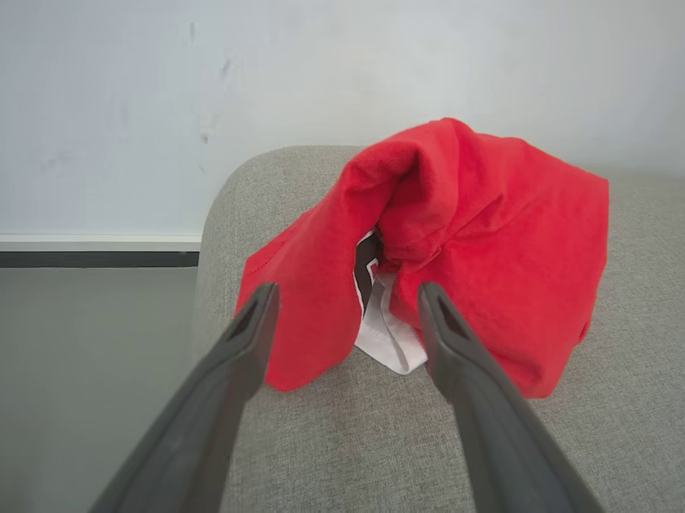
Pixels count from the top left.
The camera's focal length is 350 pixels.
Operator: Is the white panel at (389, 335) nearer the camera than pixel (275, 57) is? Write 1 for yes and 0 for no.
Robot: 1
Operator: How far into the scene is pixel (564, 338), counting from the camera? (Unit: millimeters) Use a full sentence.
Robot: The distance between the lens and pixel (564, 338) is 154 millimeters.
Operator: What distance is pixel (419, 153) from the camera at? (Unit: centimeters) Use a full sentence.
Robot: The camera is separated from pixel (419, 153) by 12.3 centimeters.
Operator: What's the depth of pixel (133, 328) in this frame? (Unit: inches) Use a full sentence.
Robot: The estimated depth of pixel (133, 328) from the camera is 20.9 inches.
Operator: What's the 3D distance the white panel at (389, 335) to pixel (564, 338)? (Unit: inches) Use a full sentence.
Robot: Measured point to point, the white panel at (389, 335) and pixel (564, 338) are 3.5 inches apart.
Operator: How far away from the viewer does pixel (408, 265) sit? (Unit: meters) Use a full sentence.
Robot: The camera sees pixel (408, 265) at a depth of 0.154 meters.
